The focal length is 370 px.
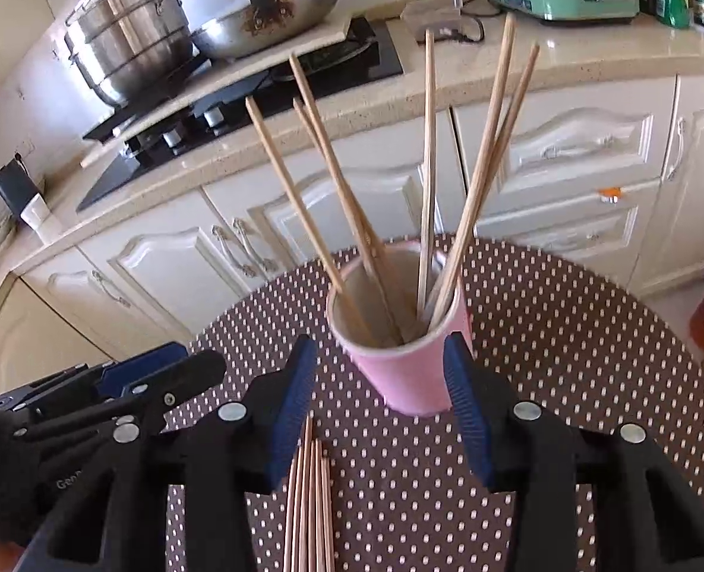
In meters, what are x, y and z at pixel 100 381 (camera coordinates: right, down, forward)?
(-0.133, 0.054, 0.156)

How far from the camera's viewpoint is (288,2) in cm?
45.1

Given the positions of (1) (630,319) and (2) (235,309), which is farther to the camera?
(2) (235,309)

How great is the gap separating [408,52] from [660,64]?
0.42 meters

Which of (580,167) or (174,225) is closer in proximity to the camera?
(580,167)

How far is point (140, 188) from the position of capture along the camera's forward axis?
1.829ft

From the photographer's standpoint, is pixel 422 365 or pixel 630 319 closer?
pixel 422 365

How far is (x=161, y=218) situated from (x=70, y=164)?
1.02m

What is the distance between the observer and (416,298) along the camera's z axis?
24.0 cm

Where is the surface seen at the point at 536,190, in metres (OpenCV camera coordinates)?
(0.306, -0.155, 0.538)

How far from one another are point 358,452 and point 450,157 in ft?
1.37

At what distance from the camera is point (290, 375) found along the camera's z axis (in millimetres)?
98

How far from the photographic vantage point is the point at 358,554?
0.710 feet

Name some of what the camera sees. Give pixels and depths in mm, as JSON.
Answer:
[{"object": "pink cup", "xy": [407, 371], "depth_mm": 205}, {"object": "polka-dot table", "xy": [586, 359], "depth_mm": 242}]

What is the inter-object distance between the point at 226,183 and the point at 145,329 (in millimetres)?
619

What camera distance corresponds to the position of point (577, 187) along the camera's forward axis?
0.53 meters

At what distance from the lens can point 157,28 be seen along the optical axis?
53.1 cm

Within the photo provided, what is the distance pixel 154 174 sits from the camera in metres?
0.57
